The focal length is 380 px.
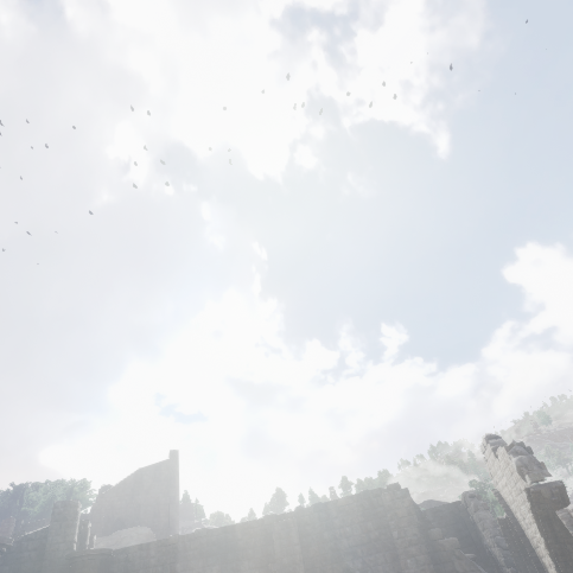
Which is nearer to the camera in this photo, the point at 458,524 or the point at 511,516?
the point at 511,516

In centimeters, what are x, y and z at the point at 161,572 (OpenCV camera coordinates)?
(-656, 1471, 1959)

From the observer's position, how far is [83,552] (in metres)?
19.5

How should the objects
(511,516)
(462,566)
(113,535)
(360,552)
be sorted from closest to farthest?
(511,516) < (462,566) < (360,552) < (113,535)

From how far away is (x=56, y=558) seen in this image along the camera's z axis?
1962cm

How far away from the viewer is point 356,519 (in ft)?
61.9

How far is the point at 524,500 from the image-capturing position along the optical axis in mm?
12684

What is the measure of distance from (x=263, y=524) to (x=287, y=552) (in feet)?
5.72

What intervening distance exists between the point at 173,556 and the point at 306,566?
7082mm

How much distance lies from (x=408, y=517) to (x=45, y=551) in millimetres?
18675

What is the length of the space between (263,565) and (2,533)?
42703 mm

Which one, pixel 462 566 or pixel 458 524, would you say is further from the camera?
pixel 458 524

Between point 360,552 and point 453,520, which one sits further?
point 453,520

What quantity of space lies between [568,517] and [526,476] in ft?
7.00

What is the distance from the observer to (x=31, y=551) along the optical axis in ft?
64.5

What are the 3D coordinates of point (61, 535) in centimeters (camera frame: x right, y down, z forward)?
(-1240, 1357, 2022)

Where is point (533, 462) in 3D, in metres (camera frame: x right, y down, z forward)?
(7.16, 5.17, 11.98)

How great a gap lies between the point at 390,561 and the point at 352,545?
5.57ft

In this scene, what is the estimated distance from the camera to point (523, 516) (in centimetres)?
1349

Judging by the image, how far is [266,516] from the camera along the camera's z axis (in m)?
19.7

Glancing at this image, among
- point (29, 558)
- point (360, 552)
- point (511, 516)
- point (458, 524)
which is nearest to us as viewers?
point (511, 516)

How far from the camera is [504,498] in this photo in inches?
596

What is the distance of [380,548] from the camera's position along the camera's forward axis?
1805 centimetres
